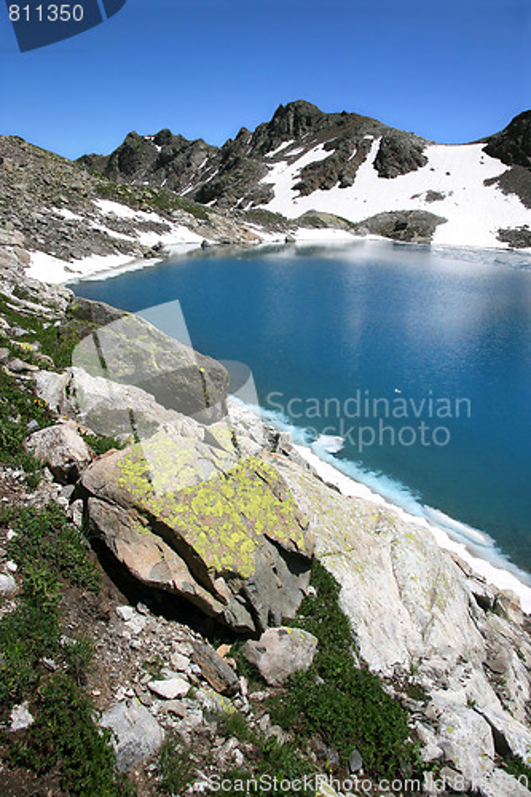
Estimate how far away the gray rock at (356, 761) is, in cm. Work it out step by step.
Endpoints: (355, 749), (355, 773)
Actual span ~ 35.2 cm
Span in the image = 773 - 749 = 24 px
Focal length ~ 420 px
Distance = focal length * actual span / span in the image = 420 * 35.2 / 24 = 616.0 cm
